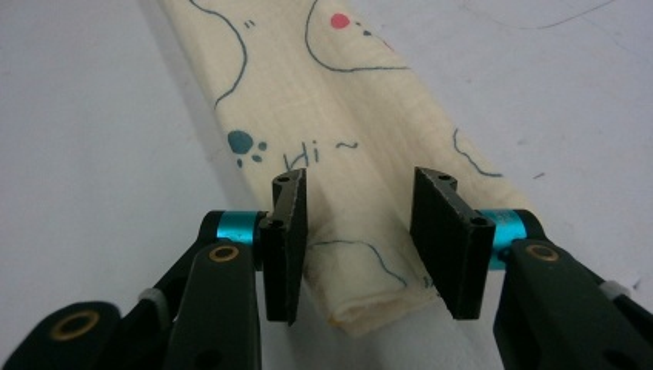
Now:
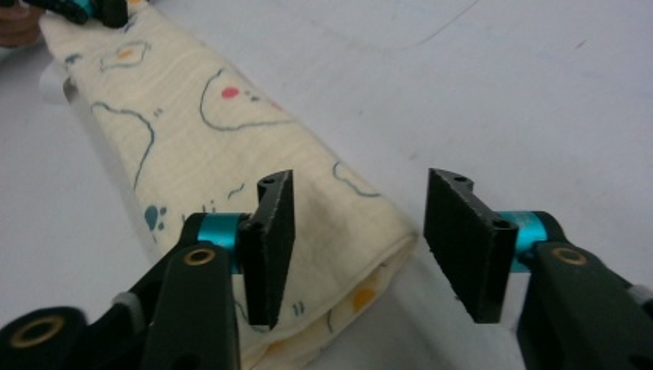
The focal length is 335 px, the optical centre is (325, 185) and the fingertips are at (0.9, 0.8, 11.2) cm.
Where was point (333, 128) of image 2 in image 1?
[438, 89]
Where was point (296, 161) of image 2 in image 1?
[415, 123]
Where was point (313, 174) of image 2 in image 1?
[432, 143]
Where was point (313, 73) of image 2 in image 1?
[419, 23]
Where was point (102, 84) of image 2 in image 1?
out of view
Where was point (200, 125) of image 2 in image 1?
[305, 57]
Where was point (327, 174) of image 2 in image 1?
[446, 145]
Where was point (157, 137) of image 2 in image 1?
[251, 55]
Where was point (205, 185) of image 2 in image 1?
[307, 124]
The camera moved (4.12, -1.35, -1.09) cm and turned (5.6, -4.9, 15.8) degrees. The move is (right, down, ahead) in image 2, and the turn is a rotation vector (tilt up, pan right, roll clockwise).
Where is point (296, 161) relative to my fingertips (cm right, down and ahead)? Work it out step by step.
In image 1: (415, 123)
Lens distortion: small
Without the rotation = (415, 123) rotated by (-5.6, 4.9, -15.8) degrees = (428, 129)
Disparity in x = 428 − 296 = 132 px
Pixels from centre = 428 − 325 = 103 px
Depth = (focal length × move right − pixels from centre × move ahead) ÷ disparity = (335 × 4.12 − 103 × (-1.09)) ÷ 132 = (1380.2 − (-112.27)) ÷ 132 = 1492.47 ÷ 132 = 11.3 cm
Right of the camera = (x − centre x) × depth ÷ focal length = (296 − 325) × 11.3 ÷ 335 = -1.0 cm
Down from the camera = (y − centre y) × depth ÷ focal length = (161 − 185) × 11.3 ÷ 335 = -0.8 cm
Offset = (right, down, depth) − fingertips = (-1.0, -0.8, 11.3) − (0.9, 0.8, 11.2) = (-1.9, -1.6, 0.1) cm
Would the fingertips close on that exact spot? maybe
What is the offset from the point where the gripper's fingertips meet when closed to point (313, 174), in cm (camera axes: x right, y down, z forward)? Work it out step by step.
In image 1: (432, 143)
Lens distortion: small
Without the rotation = (432, 143) rotated by (-5.6, 4.9, -15.8) degrees = (451, 143)
Disparity in x = 451 − 313 = 138 px
Pixels from centre = 451 − 325 = 126 px
Depth = (focal length × move right − pixels from centre × move ahead) ÷ disparity = (335 × 4.12 − 126 × (-1.09)) ÷ 138 = (1380.2 − (-137.34)) ÷ 138 = 1517.54 ÷ 138 = 11.0 cm
Right of the camera = (x − centre x) × depth ÷ focal length = (313 − 325) × 11.0 ÷ 335 = -0.4 cm
Down from the camera = (y − centre y) × depth ÷ focal length = (174 − 185) × 11.0 ÷ 335 = -0.4 cm
Offset = (right, down, depth) − fingertips = (-0.4, -0.4, 11.0) − (0.9, 0.8, 11.2) = (-1.3, -1.2, -0.2) cm
Would the fingertips close on that exact spot? maybe
